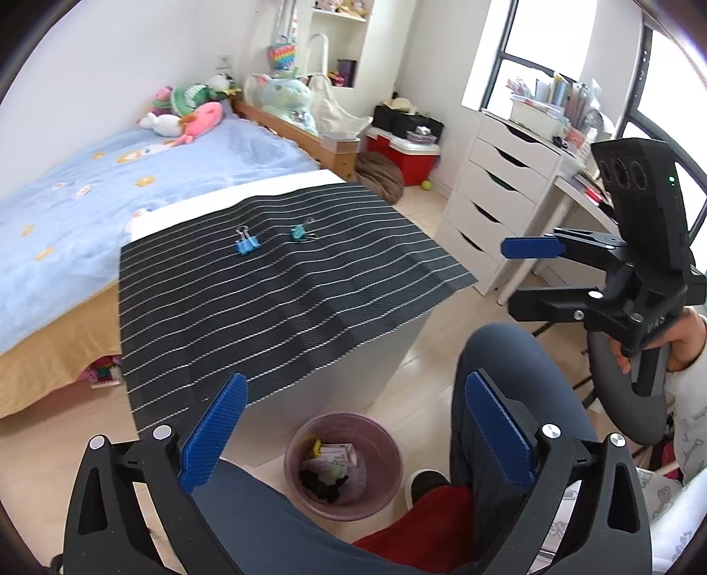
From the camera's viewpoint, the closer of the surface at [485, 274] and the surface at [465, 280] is the surface at [465, 280].
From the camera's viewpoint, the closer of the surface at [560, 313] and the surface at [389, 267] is the surface at [560, 313].
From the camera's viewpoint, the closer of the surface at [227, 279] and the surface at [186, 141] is the surface at [227, 279].
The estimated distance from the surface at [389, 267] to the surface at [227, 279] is 19.3 cm.
